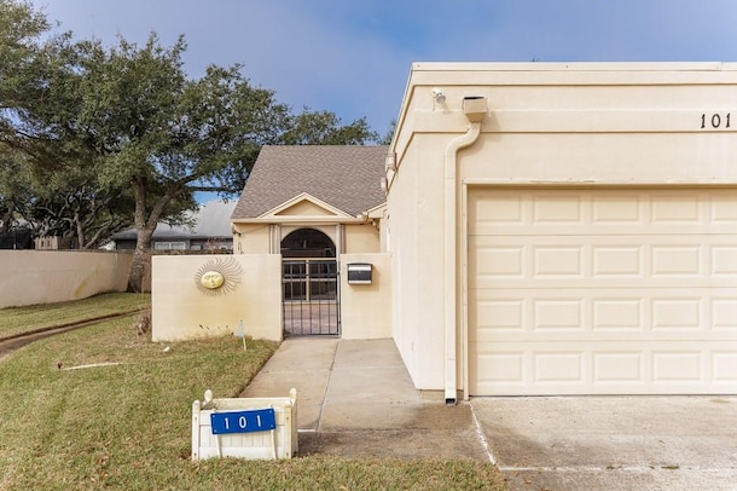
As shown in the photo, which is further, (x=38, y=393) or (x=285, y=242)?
(x=285, y=242)

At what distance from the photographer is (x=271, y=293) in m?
8.86

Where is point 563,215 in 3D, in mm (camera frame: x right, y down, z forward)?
(2303, -349, 5370)

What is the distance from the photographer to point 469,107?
508 centimetres

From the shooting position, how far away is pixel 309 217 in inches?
576

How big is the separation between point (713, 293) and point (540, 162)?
253 cm

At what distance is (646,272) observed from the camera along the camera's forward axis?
5322 millimetres

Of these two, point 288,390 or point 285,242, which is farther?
point 285,242

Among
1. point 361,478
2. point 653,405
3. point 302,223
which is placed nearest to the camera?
point 361,478

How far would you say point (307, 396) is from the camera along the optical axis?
18.2 ft

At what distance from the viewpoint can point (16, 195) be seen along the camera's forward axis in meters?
27.1

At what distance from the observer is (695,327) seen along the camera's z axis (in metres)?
5.29

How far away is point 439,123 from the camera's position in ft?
17.2

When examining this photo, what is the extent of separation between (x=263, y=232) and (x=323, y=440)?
11400 mm

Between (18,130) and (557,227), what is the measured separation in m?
19.3

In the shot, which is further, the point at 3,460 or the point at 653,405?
the point at 653,405

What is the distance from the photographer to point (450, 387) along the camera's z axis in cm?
518

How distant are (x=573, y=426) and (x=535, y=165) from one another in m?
2.84

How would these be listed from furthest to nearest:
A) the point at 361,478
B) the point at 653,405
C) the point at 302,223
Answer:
the point at 302,223
the point at 653,405
the point at 361,478

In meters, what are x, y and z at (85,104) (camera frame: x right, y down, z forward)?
(-11.28, -5.60, 18.37)

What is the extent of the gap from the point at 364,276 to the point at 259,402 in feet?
17.0

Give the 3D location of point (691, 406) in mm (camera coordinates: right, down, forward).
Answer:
(3546, 1770, 4956)

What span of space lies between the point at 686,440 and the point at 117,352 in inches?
325
